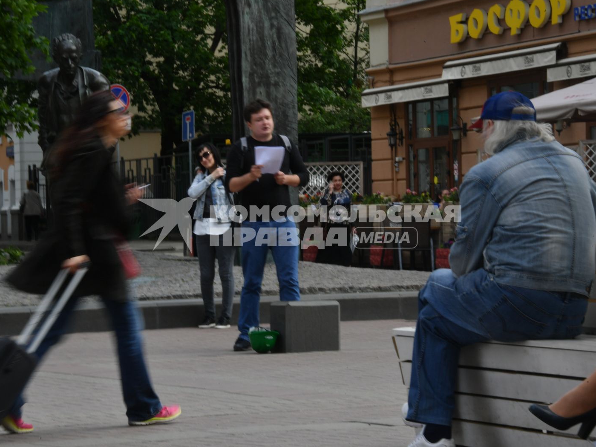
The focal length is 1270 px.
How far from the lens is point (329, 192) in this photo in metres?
21.1

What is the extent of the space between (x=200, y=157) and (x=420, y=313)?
7.26 meters

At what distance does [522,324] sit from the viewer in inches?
201

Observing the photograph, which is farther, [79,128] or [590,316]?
[79,128]

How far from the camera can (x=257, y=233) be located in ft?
32.6

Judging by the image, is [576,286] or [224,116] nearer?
[576,286]

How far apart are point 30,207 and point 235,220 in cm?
2761

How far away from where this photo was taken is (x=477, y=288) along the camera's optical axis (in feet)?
16.9

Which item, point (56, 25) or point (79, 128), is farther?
point (56, 25)

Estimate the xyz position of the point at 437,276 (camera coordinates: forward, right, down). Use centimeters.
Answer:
(529, 58, 22)

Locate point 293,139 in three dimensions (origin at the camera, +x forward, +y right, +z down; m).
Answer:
(15.74, -0.06, -1.04)

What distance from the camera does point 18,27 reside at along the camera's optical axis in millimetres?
31166

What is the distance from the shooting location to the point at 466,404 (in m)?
5.39

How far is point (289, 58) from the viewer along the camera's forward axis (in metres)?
16.5

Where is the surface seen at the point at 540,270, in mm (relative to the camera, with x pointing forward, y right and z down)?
(5058, 965, 188)

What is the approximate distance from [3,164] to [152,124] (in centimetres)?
1725

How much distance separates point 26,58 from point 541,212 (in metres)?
27.8

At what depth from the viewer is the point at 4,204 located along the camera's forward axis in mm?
53187

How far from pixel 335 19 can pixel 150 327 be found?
104 ft

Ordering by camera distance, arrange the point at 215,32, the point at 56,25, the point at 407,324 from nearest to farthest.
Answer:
1. the point at 407,324
2. the point at 56,25
3. the point at 215,32

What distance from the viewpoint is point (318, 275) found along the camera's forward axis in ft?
51.2

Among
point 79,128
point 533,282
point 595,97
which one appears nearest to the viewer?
point 533,282

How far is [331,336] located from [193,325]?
2.71 m
